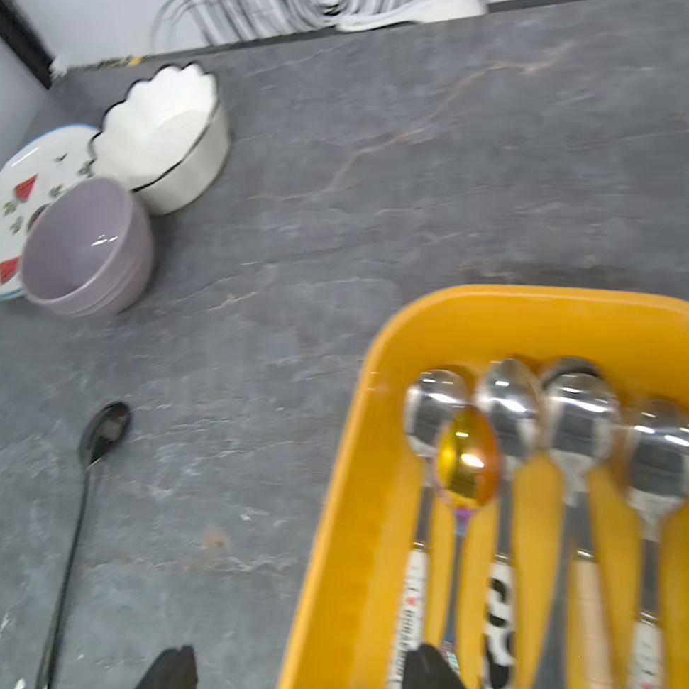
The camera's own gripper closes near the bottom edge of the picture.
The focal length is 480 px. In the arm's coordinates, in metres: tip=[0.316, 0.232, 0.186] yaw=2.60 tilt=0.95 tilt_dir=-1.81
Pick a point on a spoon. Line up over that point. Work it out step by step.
Spoon: pixel (106, 431)
Spot straight below the gripper: (436, 646)
Gap right in the image ≈ -0.241 m
Gap up in the image ≈ 0.141 m
Image right, in the arm's axes = (cos(yaw), sin(yaw)) = (cos(2.60), sin(2.60)) = (-0.857, 0.516)
Image up, in the arm's axes = (-sin(yaw), cos(yaw)) = (-0.516, -0.857)
Move = gap right * image right + gap up * image up = -0.241 * (-0.857, 0.516) + 0.141 * (-0.516, -0.857) = (0.134, -0.245) m
Goal = tip + move = (0.316, 0.232) + (0.134, -0.245) = (0.450, -0.013) m
Length of the move = sqrt(0.134^2 + (-0.245)^2) = 0.279 m
Lined up before moving (within 0.02 m)? 0.279 >= 0.02, so no
